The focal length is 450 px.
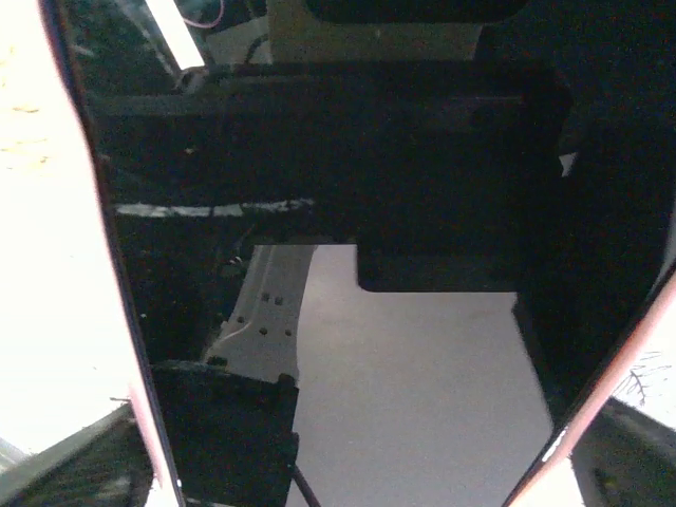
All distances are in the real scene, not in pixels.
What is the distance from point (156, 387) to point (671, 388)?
9.6cm

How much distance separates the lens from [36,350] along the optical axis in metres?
0.08

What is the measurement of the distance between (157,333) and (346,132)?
1.75 inches

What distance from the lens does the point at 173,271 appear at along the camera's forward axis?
6.7 centimetres

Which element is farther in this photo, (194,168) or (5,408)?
(5,408)

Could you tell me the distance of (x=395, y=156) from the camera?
57 mm

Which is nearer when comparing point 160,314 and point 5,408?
point 160,314

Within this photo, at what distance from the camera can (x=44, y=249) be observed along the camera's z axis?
67mm

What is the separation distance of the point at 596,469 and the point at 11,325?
0.357ft

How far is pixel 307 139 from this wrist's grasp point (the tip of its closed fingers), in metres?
0.06

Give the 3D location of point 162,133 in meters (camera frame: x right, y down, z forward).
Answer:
(-0.021, -0.015, 0.056)

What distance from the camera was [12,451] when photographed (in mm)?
106

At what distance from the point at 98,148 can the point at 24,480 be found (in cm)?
4.7

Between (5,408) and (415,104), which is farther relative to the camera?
(5,408)

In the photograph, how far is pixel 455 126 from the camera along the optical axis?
0.05 metres

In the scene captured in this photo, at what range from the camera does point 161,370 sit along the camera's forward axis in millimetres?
78

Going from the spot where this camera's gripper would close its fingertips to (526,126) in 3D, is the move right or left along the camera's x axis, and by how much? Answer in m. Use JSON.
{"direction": "right", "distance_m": 0.016}

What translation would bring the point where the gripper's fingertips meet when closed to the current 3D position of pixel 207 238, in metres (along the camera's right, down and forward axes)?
(-0.024, -0.037, -0.031)

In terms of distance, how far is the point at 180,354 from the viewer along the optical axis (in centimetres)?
7.6

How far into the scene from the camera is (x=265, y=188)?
0.06 metres

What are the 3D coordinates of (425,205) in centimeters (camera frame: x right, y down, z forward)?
(1.2, -0.6, 6.0)

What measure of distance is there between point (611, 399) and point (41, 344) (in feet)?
0.34

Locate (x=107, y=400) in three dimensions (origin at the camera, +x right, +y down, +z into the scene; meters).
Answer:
(-0.046, 0.029, 0.091)
